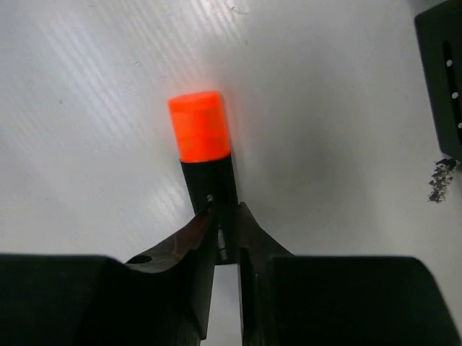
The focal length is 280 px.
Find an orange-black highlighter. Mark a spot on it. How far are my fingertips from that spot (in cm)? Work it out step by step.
Where the fingertips would meet: at (226, 207), depth ≈ 14.9 cm
Orange-black highlighter: at (196, 113), depth ≈ 13.5 cm
Forward = object depth - fingertip depth = 13.5 - 14.9 = -1.4 cm
Right of the fingertips ≈ -1.4 cm
Down from the fingertips ≈ -4.7 cm
Distance = √(forward² + right² + down²) = √((-1.4)² + (-1.4)² + (-4.7)²) = 5.1 cm
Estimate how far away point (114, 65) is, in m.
0.141
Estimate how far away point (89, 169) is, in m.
0.164
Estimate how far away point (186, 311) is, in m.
0.068
